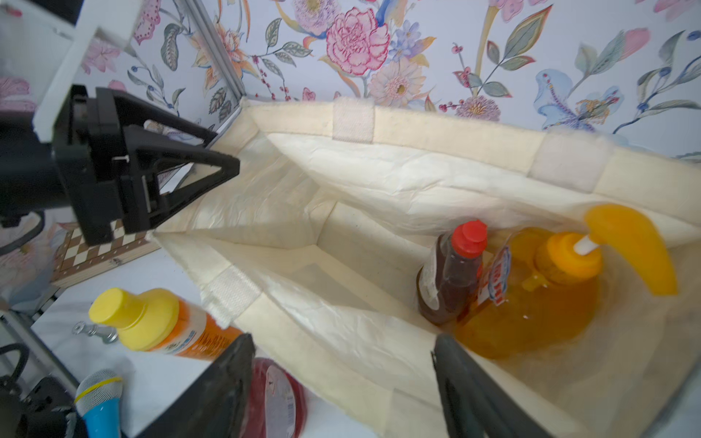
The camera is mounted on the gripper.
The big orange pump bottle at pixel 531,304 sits 20.4 cm from the camera.
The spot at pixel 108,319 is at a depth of 20.1 cm.
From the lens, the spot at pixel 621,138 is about 45.8 cm away.
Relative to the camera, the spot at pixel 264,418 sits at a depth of 24.1 cm.
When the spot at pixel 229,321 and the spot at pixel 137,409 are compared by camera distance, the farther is the spot at pixel 137,409.
